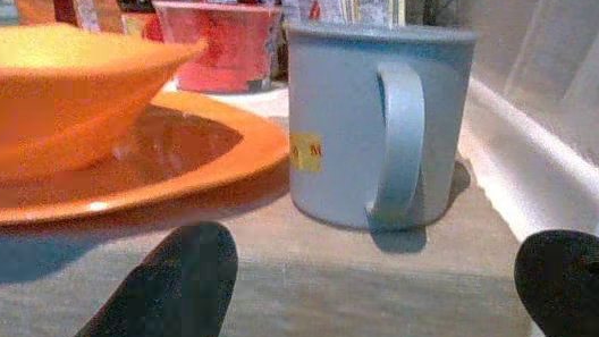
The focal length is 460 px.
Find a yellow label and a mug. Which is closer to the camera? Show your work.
Yellow label: pixel (305, 146), depth ≈ 19.2 cm
Mug: pixel (379, 92), depth ≈ 16.6 cm
Compare the depths: 16.6 < 19.2
Closer to the camera: mug
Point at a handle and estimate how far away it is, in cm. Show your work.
Pixel: (404, 103)
Edges: (391, 220), (404, 65)
Apparent size = √((404 - 391)² + (220 - 65)²) = 156 px
Actual size ≈ 5.5 cm
Distance from the camera = focal length × actual size / apparent size = 460 × 5.5 / 156 = 16.2 cm
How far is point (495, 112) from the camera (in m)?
0.30
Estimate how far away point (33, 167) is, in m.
0.20
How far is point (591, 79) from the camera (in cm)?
20.0
